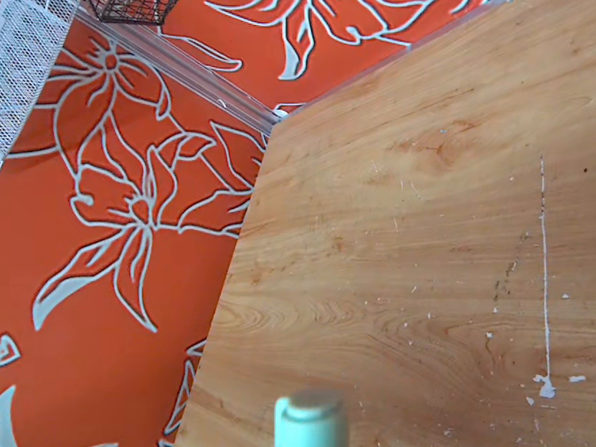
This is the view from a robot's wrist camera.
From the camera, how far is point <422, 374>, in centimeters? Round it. 40
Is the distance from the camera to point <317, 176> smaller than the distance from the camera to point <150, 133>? Yes
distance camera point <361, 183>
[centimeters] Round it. 59
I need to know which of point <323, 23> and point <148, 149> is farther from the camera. point <148, 149>
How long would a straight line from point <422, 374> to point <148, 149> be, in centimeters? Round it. 59
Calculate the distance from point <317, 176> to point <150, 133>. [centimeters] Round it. 31
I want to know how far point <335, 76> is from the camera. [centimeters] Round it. 76
